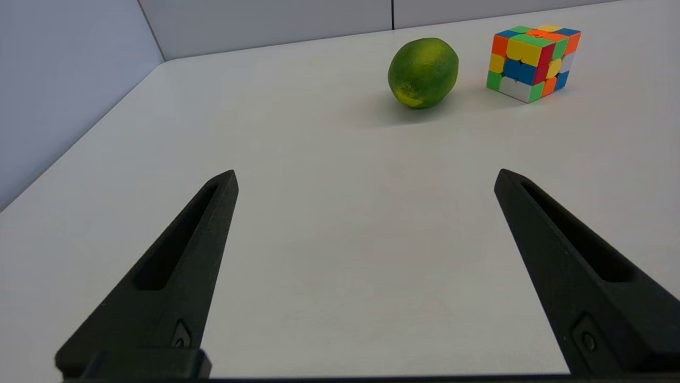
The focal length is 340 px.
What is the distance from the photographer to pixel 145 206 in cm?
28.8

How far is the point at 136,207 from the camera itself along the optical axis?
0.949ft

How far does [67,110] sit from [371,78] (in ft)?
1.193

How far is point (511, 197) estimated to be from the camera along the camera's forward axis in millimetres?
110

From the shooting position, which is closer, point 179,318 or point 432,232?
point 179,318

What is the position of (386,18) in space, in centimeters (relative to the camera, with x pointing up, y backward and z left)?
(29.6, -56.9, -6.9)

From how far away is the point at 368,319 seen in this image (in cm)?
18.6

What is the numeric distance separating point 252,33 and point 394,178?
0.445 metres

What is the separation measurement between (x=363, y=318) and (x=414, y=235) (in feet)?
0.224

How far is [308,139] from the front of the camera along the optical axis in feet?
1.109

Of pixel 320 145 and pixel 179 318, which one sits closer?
pixel 179 318

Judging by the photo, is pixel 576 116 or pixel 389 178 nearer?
pixel 389 178

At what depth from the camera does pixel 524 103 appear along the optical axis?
0.341 m

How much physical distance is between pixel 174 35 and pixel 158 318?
640 millimetres

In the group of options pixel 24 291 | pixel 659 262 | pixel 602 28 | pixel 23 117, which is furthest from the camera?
pixel 602 28

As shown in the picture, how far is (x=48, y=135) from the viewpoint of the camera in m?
0.374

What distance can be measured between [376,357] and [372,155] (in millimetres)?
177

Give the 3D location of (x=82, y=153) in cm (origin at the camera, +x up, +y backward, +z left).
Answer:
(4.6, -37.2, 28.9)

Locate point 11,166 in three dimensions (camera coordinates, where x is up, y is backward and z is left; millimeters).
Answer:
(30, -335, 329)

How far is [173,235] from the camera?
87 mm

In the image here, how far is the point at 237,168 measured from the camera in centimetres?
31.5

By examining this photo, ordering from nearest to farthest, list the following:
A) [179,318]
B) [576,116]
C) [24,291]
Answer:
[179,318], [24,291], [576,116]

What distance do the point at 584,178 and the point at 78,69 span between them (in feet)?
1.809
